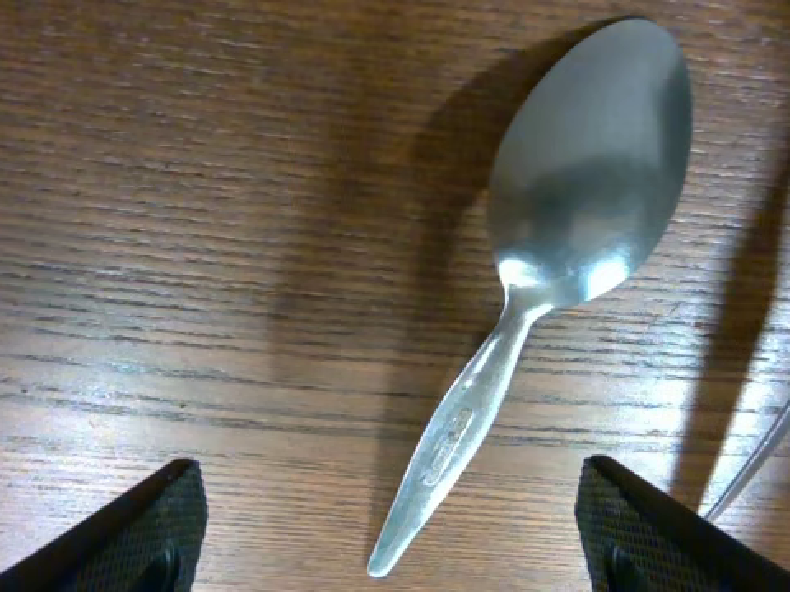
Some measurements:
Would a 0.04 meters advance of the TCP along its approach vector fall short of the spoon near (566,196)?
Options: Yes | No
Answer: No
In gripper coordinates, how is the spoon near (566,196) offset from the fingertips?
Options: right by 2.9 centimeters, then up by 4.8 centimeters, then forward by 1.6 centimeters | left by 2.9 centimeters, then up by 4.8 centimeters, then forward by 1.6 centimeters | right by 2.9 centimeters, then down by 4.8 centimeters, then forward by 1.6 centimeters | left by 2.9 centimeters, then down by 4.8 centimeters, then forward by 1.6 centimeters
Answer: right by 2.9 centimeters, then up by 4.8 centimeters, then forward by 1.6 centimeters
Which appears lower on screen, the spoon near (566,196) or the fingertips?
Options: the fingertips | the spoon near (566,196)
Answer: the fingertips
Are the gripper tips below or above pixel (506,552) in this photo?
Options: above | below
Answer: above
